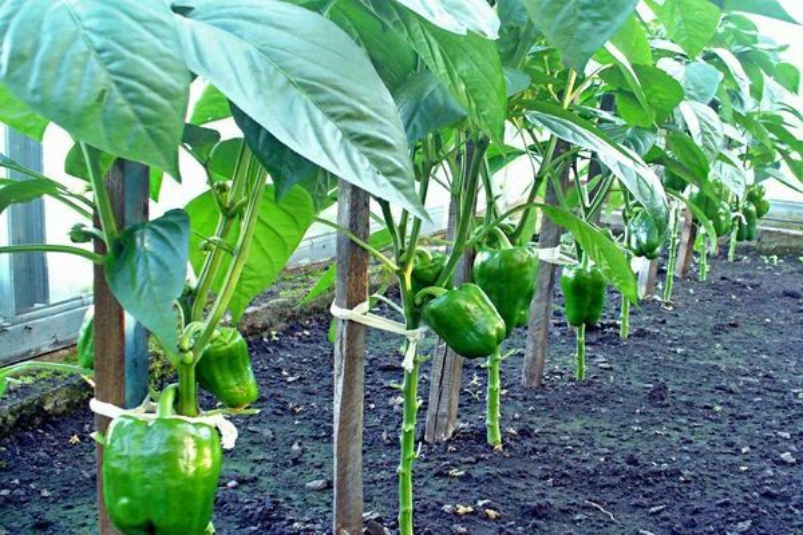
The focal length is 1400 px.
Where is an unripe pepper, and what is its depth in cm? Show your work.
Pixel: (507, 280)
Edges: (498, 234), (518, 325)
Span in the image = sqrt((518 - 498)^2 + (325 - 234)^2) = 93 px
Physical span ≈ 9.8 cm
Depth = focal length * physical span / span in the image = 1400 * 9.8 / 93 = 147.5 cm
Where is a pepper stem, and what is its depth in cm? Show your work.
Pixel: (494, 400)
Edges: (494, 448), (497, 347)
Span in the image = sqrt((497 - 494)^2 + (448 - 347)^2) = 101 px
Physical span ≈ 12.7 cm
Depth = focal length * physical span / span in the image = 1400 * 12.7 / 101 = 176.0 cm
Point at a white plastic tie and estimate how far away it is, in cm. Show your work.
Pixel: (151, 416)
Edges: (90, 405), (237, 432)
Span in the image = sqrt((237 - 90)^2 + (432 - 405)^2) = 149 px
Physical span ≈ 11.8 cm
Depth = focal length * physical span / span in the image = 1400 * 11.8 / 149 = 110.9 cm
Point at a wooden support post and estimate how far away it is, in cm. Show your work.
Pixel: (446, 361)
Edges: (438, 442), (457, 203)
Span in the image = sqrt((457 - 438)^2 + (442 - 203)^2) = 240 px
Physical span ≈ 30.4 cm
Depth = focal length * physical span / span in the image = 1400 * 30.4 / 240 = 177.3 cm
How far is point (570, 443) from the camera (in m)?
1.812
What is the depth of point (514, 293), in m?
1.472
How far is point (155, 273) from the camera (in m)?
0.981
